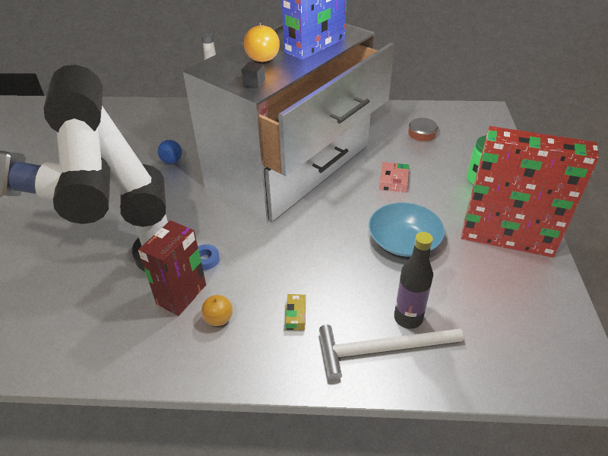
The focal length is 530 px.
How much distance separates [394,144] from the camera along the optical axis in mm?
1543

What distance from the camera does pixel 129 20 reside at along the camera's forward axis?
4442mm

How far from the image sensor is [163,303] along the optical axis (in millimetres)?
1106

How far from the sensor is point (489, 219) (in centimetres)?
119.3

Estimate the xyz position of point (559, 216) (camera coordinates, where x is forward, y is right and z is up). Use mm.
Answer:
(1131, 548, 24)

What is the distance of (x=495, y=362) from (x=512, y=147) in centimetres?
42.5

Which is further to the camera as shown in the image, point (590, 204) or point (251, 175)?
point (590, 204)

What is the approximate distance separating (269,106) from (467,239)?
1.982 ft

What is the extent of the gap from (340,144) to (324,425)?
39.96 inches

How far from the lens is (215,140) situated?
1.25 m

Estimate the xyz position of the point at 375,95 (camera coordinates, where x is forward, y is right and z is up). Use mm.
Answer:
(1327, 181, 334)

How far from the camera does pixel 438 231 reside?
1231mm

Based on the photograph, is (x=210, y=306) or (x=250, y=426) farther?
(x=250, y=426)

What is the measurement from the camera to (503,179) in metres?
1.11

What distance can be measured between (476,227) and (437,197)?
0.17 m

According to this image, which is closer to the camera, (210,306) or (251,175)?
(210,306)

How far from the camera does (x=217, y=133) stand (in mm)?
1228
